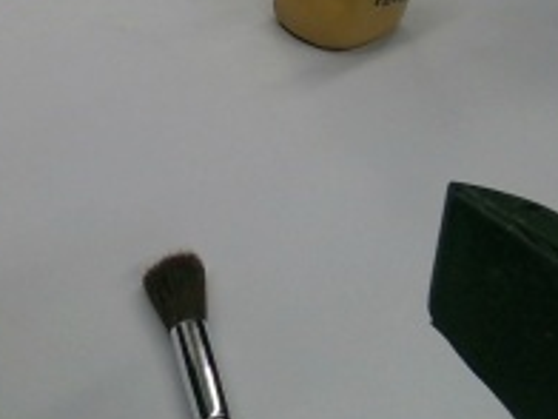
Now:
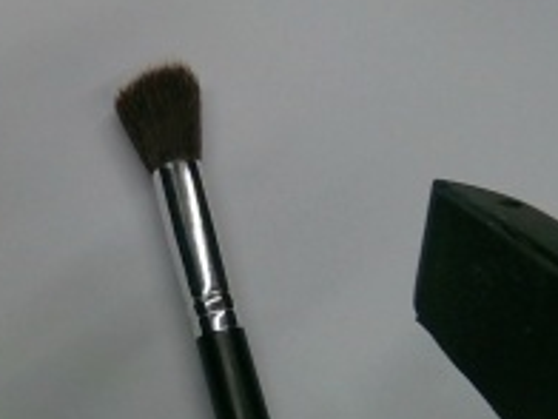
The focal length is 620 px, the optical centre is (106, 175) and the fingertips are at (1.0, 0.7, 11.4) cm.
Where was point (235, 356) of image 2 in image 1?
out of view
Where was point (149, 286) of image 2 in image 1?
[167, 417]
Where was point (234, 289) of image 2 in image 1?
[234, 415]
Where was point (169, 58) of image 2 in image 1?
[183, 248]
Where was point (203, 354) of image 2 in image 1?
out of view
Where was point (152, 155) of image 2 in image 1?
[171, 316]
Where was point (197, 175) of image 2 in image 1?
[204, 330]
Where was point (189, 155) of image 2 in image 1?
[198, 316]
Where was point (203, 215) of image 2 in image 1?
[209, 358]
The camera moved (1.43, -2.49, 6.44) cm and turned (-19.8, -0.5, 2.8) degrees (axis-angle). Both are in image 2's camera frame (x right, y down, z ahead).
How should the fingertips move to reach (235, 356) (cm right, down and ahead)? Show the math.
Same point in image 1: out of view, so can't triangulate
Estimated depth ≈ 14.5 cm
Right of the camera = (x − centre x) × depth ÷ focal length = (235 − 106) × 14.5 ÷ 620 = 3.0 cm
Down from the camera = (y − centre y) × depth ÷ focal length = (356 − 175) × 14.5 ÷ 620 = 4.2 cm
From the fingertips = (right, down, depth) − fingertips = (3.0, 4.2, 14.5) − (1.0, 0.7, 11.4) = (2.0, 3.5, 3.1) cm
Between the fingers? no
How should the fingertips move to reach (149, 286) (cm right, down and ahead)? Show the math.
Same point in image 1: (167, 417)
Lens distortion: small
Without the rotation = (167, 417) rotated by (19.8, 0.5, -2.8) degrees = (174, 189)
Parallax in y = 189 − 286 = -97 px
Pixels from centre = 189 − 175 = 14 px
Depth = (focal length × move down − pixels from centre × move ahead) ÷ parallax = (620 × (-2.49) − 14 × 6.44) ÷ (-97) = (-1543.8 − 90.16) ÷ (-97) = -1633.96 ÷ (-97) = 16.8 cm
Right of the camera = (x − centre x) × depth ÷ focal length = (149 − 106) × 16.8 ÷ 620 = 1.2 cm
Down from the camera = (y − centre y) × depth ÷ focal length = (286 − 175) × 16.8 ÷ 620 = 3.0 cm
From the fingertips = (right, down, depth) − fingertips = (1.2, 3.0, 16.8) − (1.0, 0.7, 11.4) = (0.2, 2.3, 5.4) cm
Between the fingers? no
